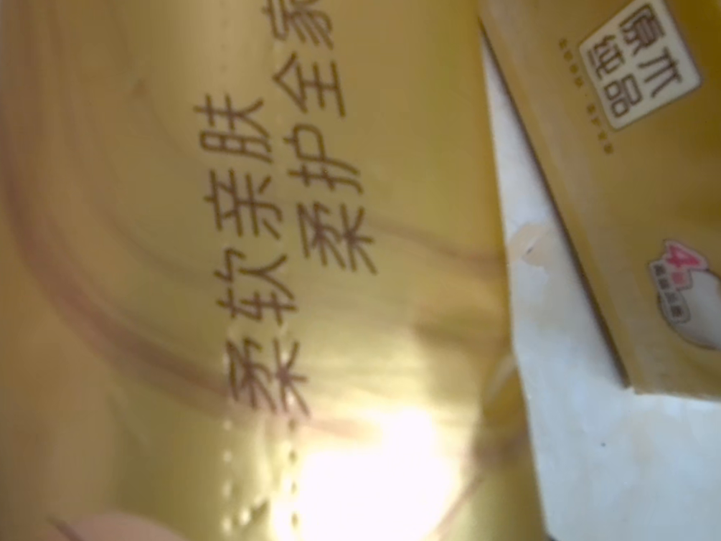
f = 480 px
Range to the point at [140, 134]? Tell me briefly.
I'd estimate 6.0 cm.

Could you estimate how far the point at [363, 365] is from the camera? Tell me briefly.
It's about 6.4 cm away.

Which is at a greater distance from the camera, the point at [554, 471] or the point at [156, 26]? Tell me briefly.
The point at [554, 471].

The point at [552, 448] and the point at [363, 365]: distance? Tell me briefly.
About 11.5 cm.

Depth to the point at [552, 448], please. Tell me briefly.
Estimated at 15.9 cm.

